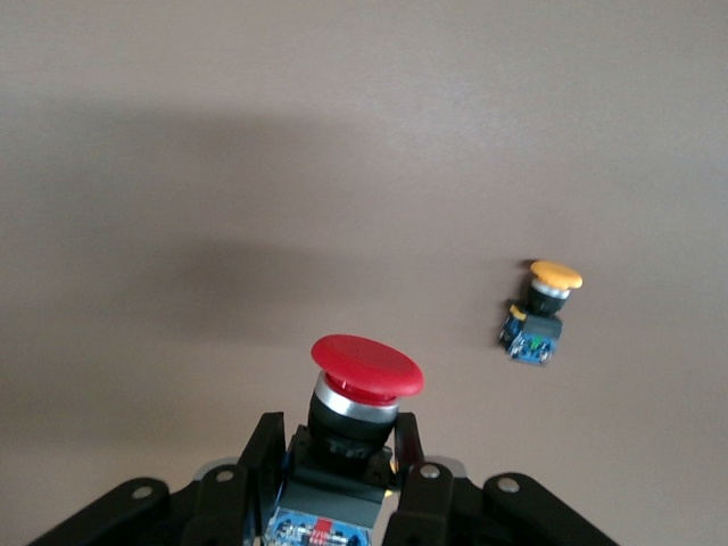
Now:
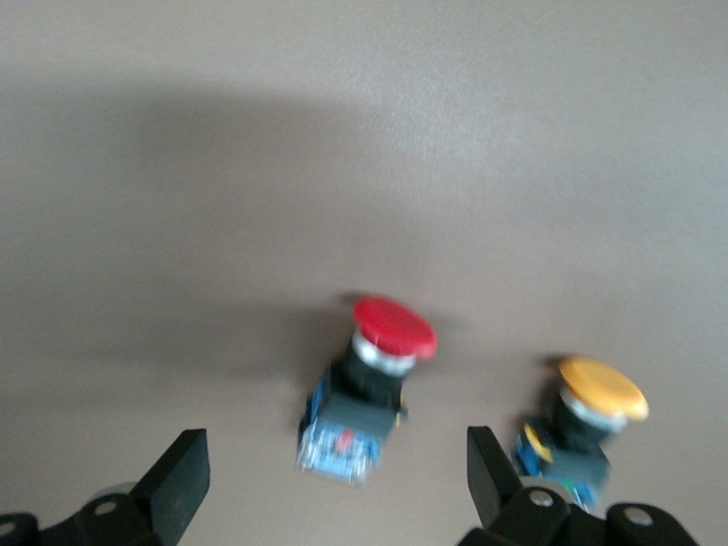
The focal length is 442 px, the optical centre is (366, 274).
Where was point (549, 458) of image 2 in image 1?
[525, 320]
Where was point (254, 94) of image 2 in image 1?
[344, 107]
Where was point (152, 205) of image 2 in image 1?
[286, 172]
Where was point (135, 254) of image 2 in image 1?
[276, 202]
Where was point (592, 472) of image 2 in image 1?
[551, 329]
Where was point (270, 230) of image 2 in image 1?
[352, 185]
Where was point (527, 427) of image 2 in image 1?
[512, 305]
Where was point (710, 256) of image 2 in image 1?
[622, 192]
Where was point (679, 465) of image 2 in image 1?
[617, 336]
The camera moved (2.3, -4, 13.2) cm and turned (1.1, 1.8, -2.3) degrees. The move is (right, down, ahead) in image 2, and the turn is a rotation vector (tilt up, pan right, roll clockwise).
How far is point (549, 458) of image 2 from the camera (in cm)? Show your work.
Match in image 1: (525, 320)
Lens distortion: small
With the camera's turn undone = (525, 320) rotated by (-1.1, -1.8, 2.3) degrees = (508, 334)
Disparity in y = 334 - 458 = -124 px
Pixels from centre = 334 - 274 = 60 px
Depth = (focal length × move down - pixels from centre × move ahead) / disparity = (442 × (-4) - 60 × 13.2) / (-124) = (-1768 - 792) / (-124) = -2560 / (-124) = 20.6 cm
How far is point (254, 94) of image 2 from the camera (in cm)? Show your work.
Match in image 1: (344, 107)
Lens distortion: small
With the camera's turn undone = (344, 107) rotated by (-1.1, -1.8, 2.3) degrees = (337, 115)
Disparity in x = 337 - 254 = 83 px
Pixels from centre = 337 - 366 = -29 px
Depth = (focal length × move right - pixels from centre × move ahead) / disparity = (442 × 2.3 - (-29) × 13.2) / 83 = (1016.6 - (-382.8)) / 83 = 1399.4 / 83 = 16.9 cm
